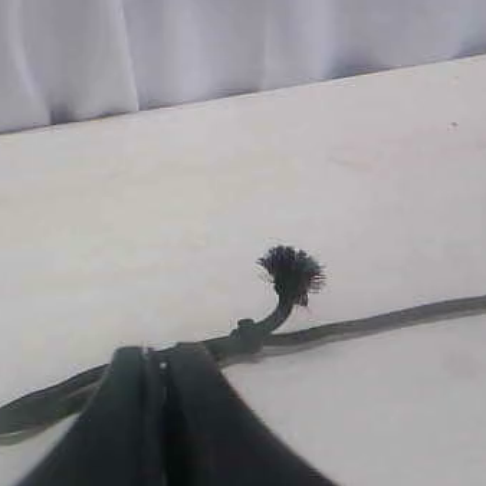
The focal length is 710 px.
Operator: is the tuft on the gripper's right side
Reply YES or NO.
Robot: YES
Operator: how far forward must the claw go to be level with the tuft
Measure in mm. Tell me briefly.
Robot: Approx. 297 mm.
